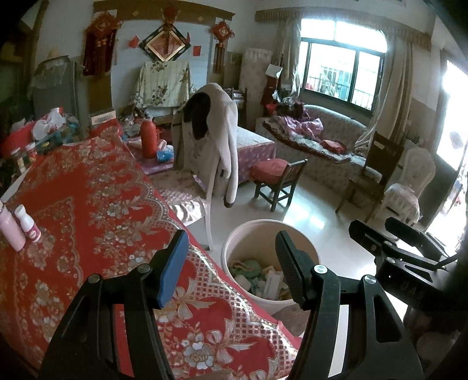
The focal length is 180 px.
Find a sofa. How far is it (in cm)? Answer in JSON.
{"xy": [324, 135], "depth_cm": 248.0}
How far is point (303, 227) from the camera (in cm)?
151.9
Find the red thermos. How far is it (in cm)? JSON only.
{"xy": [149, 137], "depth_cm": 121.2}
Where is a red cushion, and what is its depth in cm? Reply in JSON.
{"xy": [278, 175], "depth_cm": 145.3}
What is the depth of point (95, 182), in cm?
51.0
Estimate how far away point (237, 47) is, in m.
2.792
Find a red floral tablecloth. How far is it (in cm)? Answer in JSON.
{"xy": [88, 190], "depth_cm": 47.3}
